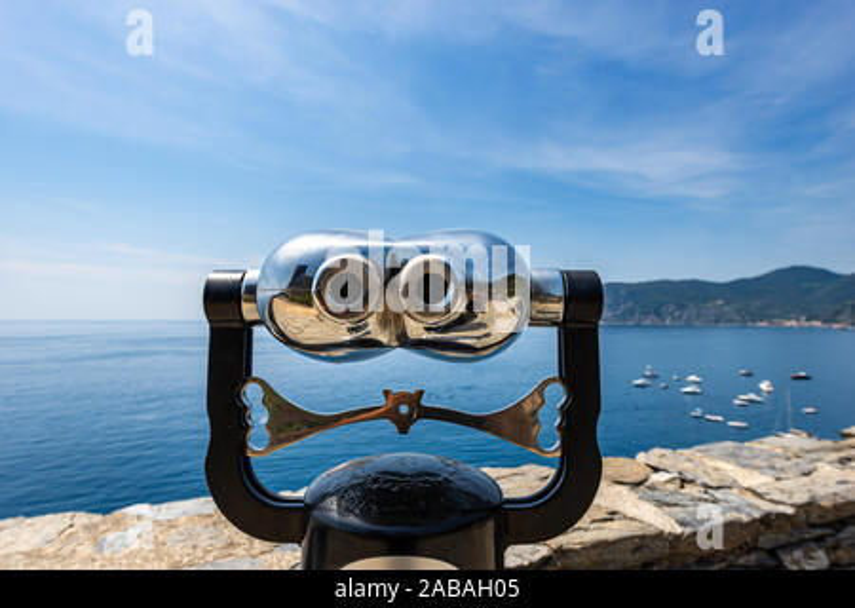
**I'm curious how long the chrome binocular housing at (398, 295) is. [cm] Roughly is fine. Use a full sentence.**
The longest measurement of the chrome binocular housing at (398, 295) is around 40 cm.

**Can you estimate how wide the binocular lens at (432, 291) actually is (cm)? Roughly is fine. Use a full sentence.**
From the image, the width of the binocular lens at (432, 291) is estimated at 9 cm.

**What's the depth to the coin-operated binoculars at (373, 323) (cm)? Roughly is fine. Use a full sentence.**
The photo places the coin-operated binoculars at (373, 323) at a depth of 69 cm.

